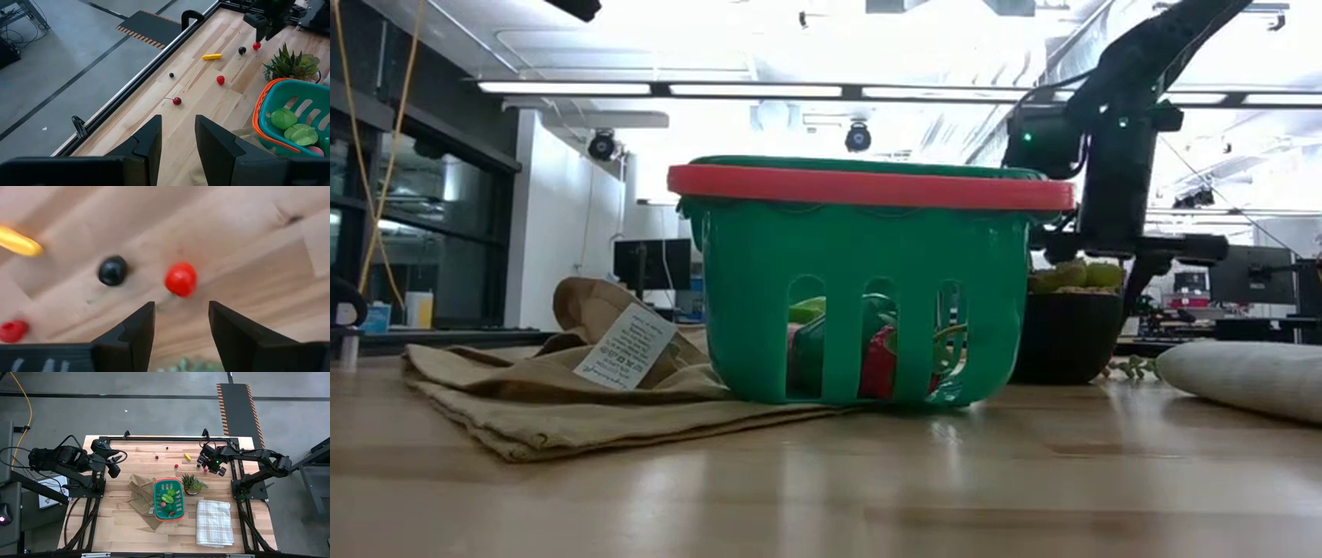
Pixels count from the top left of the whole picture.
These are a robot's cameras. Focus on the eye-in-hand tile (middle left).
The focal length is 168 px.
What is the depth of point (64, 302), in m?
0.167
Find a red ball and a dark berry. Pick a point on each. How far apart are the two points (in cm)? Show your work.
Red ball: pixel (181, 279), depth ≈ 12.0 cm
Dark berry: pixel (113, 270), depth ≈ 12.6 cm
Gap in the image plane ≈ 5.1 cm
Depth gap = 12.6 − 12.0 = 0.6 cm
Distance = √(gap in the image plane² + depth gap²) = √(5.1² + 0.6²) = 5.1 cm
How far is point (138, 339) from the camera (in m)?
0.066
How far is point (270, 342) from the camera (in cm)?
5.6
